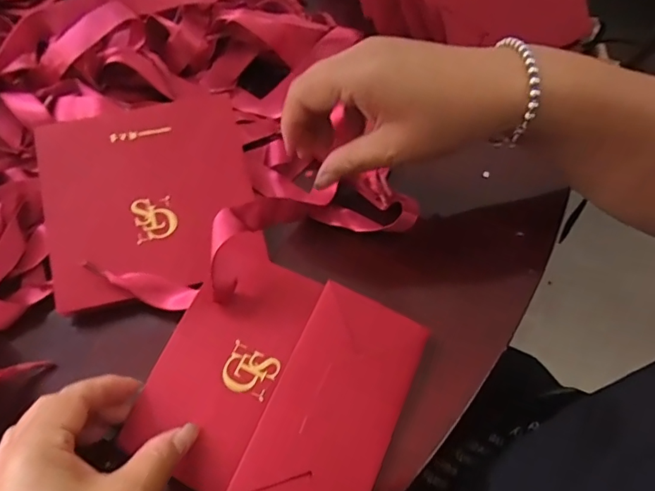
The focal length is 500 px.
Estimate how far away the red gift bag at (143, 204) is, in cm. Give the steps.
Edges: (44, 225), (251, 184)
Actual size ≈ 14.7 cm
Size in pixels = √((251 − 44)² + (225 − 184)²) = 211 px
Distance from the camera = focal length × actual size / size in pixels = 500 × 14.7 / 211 = 34.8 cm
